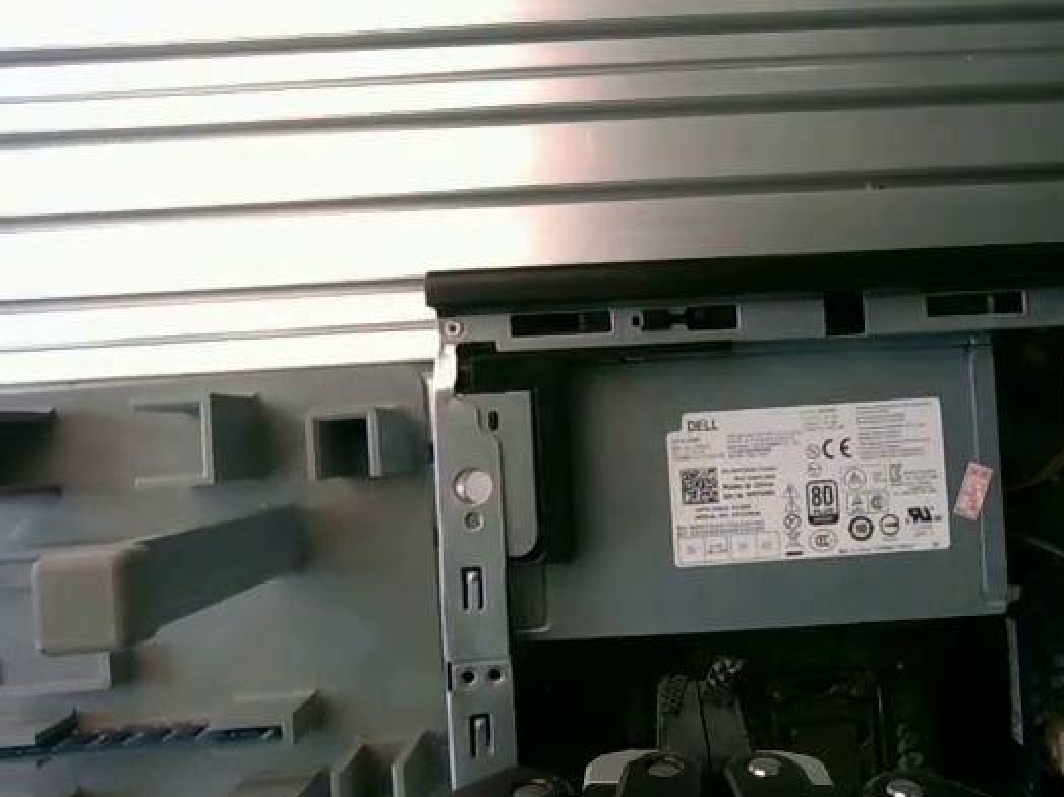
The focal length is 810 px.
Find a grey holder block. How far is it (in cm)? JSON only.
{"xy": [102, 596], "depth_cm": 23.1}
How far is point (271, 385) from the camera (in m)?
0.374
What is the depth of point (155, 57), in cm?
38.2
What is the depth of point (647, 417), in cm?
22.4
